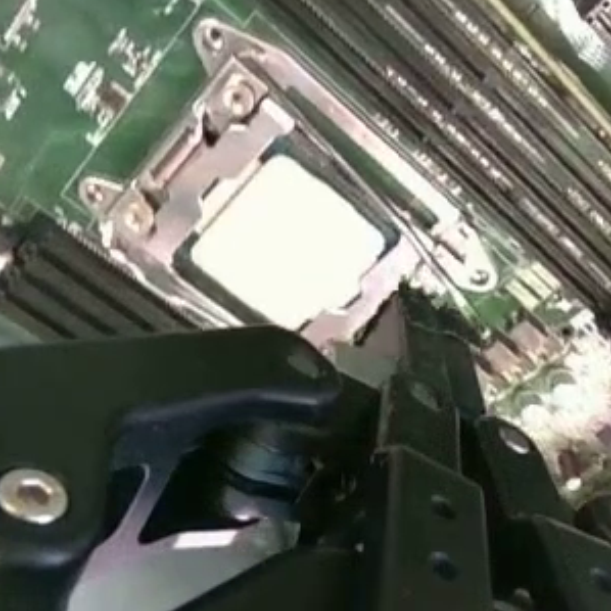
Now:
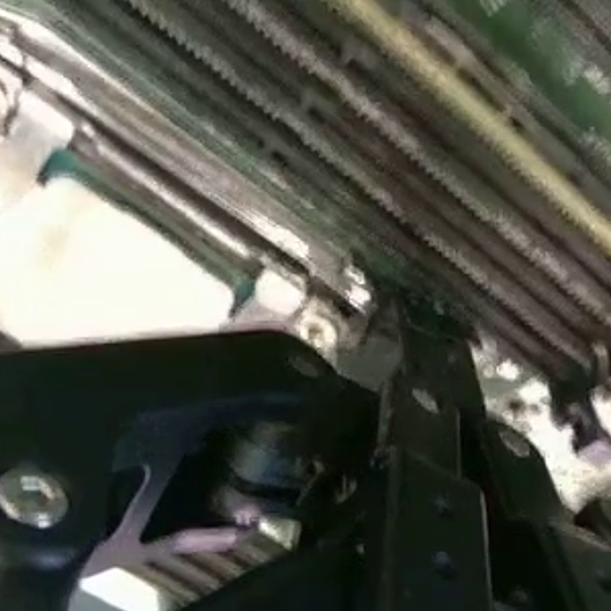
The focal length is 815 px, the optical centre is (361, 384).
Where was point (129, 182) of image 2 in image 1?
[323, 161]
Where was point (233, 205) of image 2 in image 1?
[391, 178]
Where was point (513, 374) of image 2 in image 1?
[568, 307]
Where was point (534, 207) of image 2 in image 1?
[594, 183]
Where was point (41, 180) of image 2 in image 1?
[262, 158]
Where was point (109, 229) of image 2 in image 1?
[305, 192]
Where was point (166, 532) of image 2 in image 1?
on the gripper
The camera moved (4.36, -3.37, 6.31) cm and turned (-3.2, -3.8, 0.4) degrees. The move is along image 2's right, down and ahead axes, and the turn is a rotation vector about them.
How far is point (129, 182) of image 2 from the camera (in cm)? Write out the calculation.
Match in image 1: (323, 161)
Lens distortion: small
With the camera's turn undone = (323, 161) rotated by (3.2, 3.8, -0.4) degrees = (375, 112)
Parallax in x = 375 − 129 = 246 px
Pixels from centre = 375 − 361 = 14 px
Depth = (focal length × move right − pixels from centre × move ahead) ÷ parallax = (815 × 4.36 − 14 × 6.31) ÷ 246 = (3553.4 − 88.34) ÷ 246 = 3465.06 ÷ 246 = 14.1 cm
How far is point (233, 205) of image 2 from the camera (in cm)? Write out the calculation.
Match in image 1: (391, 178)
Lens distortion: small
With the camera's turn undone = (391, 178) rotated by (3.2, 3.8, -0.4) degrees = (445, 127)
Parallax in x = 445 − 233 = 212 px
Pixels from centre = 445 − 361 = 84 px
Depth = (focal length × move right − pixels from centre × move ahead) ÷ parallax = (815 × 4.36 − 84 × 6.31) ÷ 212 = (3553.4 − 530.04) ÷ 212 = 3023.36 ÷ 212 = 14.3 cm
